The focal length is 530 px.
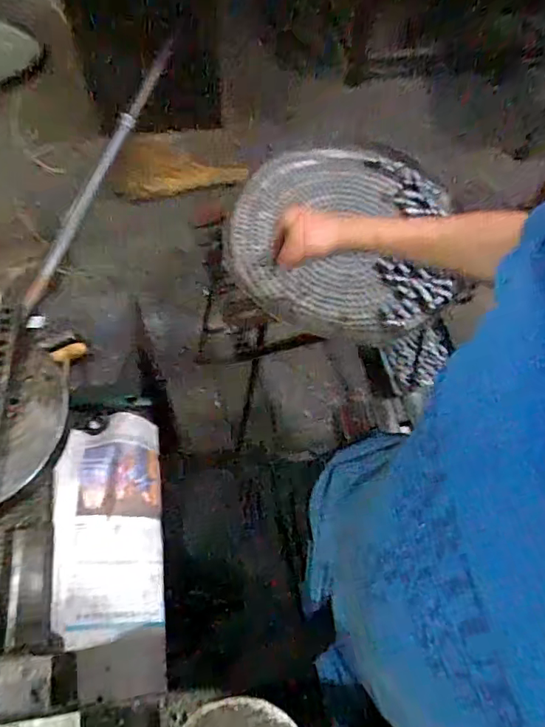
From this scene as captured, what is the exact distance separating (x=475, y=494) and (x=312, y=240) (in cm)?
32.5

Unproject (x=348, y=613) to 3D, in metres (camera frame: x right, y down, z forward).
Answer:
(0.077, 0.253, 0.534)

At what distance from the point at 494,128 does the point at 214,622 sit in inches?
34.30

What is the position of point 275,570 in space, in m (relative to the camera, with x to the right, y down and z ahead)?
(0.004, 0.256, 0.653)

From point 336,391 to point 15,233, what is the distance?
1.26 meters

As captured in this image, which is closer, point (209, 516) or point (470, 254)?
point (470, 254)

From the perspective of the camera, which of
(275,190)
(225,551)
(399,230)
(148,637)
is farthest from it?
(275,190)

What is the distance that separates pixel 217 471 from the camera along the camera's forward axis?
727 millimetres

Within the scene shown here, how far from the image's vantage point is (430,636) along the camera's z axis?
50.2 centimetres

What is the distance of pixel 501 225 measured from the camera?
1.784ft

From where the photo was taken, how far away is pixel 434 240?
57.4cm

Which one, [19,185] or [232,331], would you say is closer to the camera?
[232,331]

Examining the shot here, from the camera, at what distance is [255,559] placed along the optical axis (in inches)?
25.97

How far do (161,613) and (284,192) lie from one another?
65.2 centimetres

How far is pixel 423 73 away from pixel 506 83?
5.37 inches

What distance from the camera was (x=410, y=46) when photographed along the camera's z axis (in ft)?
2.83

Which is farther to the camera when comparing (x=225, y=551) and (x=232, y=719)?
(x=225, y=551)

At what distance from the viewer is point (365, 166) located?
0.91m

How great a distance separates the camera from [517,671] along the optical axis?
1.487 ft

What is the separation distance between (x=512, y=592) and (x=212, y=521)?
358 mm

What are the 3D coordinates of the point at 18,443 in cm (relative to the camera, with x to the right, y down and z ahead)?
(-22.6, 7.1, 46.9)

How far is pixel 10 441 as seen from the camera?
468 mm

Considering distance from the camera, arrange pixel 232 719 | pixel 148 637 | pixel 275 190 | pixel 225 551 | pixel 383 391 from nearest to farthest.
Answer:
pixel 232 719 → pixel 148 637 → pixel 225 551 → pixel 383 391 → pixel 275 190
